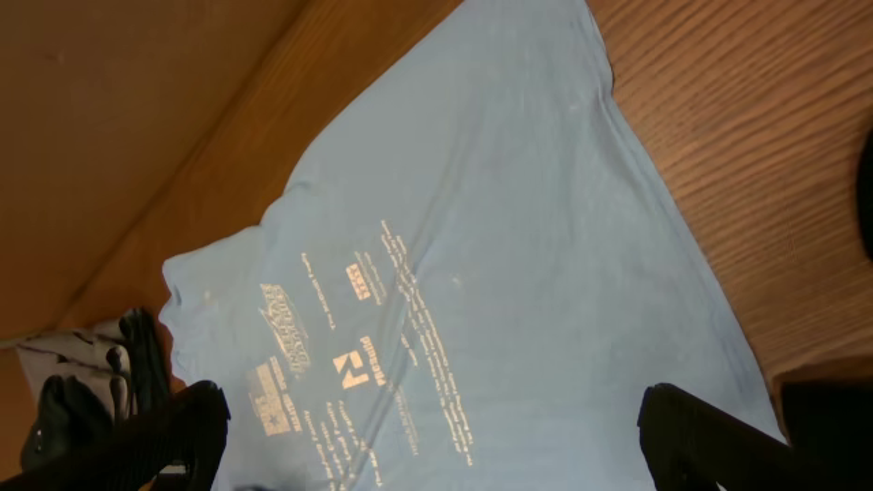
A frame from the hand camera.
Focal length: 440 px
Let me know the depth of the light blue T-shirt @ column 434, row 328.
44.9 centimeters.

